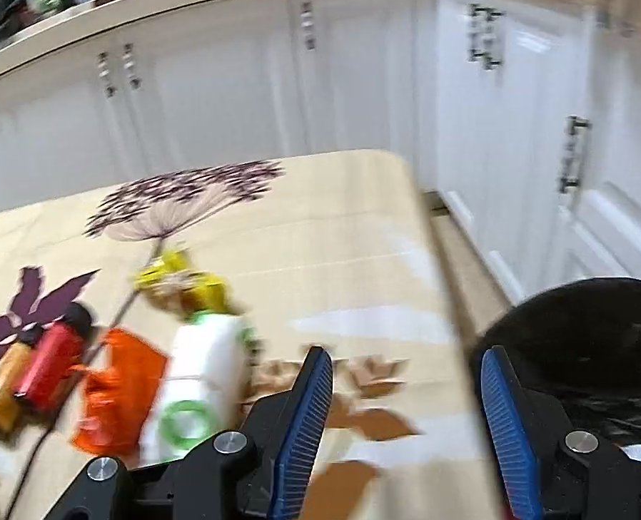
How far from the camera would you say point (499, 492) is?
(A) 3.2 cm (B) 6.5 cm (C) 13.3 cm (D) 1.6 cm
C
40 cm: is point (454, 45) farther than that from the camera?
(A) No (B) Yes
B
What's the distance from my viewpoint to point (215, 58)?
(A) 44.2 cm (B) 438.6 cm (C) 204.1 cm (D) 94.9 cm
D
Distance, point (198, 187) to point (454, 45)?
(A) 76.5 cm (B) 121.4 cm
A
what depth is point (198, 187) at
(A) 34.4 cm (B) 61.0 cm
A
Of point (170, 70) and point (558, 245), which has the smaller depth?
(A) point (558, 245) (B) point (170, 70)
A
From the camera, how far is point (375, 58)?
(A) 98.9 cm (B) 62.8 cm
A
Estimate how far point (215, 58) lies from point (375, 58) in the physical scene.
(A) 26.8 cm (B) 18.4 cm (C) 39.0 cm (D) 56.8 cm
C
